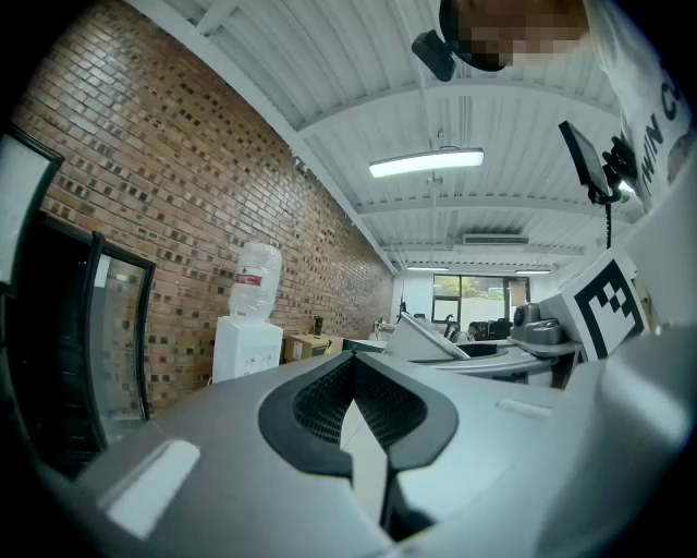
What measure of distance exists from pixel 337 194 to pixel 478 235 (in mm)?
2686

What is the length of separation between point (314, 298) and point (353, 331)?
1265mm

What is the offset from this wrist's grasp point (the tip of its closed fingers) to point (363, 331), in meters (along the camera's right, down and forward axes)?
(0.250, 1.082, 3.062)

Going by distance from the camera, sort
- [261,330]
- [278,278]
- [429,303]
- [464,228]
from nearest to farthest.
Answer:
1. [261,330]
2. [278,278]
3. [464,228]
4. [429,303]

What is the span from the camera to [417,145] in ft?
5.023

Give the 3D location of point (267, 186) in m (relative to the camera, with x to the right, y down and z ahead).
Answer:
(-0.683, -0.729, 1.175)

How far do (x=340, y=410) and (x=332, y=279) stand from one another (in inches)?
81.13

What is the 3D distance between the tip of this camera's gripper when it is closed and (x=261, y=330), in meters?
0.843

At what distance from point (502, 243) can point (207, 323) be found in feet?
13.500

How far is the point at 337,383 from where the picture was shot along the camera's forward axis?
0.085m

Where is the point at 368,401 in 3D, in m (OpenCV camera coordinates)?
(0.011, 0.076, 0.084)

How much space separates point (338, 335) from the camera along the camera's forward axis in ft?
7.457

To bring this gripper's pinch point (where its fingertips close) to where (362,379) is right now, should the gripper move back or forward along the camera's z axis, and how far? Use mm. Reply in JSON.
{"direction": "back", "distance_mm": 18}

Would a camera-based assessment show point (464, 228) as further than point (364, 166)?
Yes

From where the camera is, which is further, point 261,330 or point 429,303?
point 429,303

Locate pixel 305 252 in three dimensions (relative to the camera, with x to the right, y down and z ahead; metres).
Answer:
(-0.464, -0.237, 1.656)

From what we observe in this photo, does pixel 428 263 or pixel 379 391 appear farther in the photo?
pixel 428 263

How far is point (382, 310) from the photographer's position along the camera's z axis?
14.644 feet

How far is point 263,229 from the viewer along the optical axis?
3.895ft

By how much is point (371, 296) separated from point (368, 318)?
48.6cm

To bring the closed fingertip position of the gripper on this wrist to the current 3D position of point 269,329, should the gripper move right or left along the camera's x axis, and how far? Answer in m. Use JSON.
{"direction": "left", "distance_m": 0.446}

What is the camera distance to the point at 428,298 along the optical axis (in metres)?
4.498

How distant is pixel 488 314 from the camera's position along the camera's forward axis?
12.881ft

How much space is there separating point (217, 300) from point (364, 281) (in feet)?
8.270

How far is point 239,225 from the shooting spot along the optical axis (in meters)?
1.001

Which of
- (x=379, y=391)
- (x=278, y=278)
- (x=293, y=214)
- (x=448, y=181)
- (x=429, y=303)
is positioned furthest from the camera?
(x=429, y=303)

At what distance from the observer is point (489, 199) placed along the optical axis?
6.114 feet
